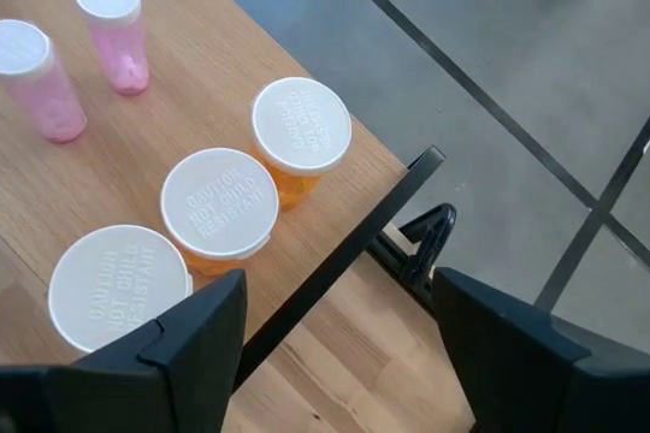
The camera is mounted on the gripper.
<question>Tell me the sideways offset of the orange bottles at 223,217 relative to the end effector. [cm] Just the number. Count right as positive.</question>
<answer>-4</answer>
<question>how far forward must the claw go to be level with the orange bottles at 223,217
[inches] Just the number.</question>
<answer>2</answer>
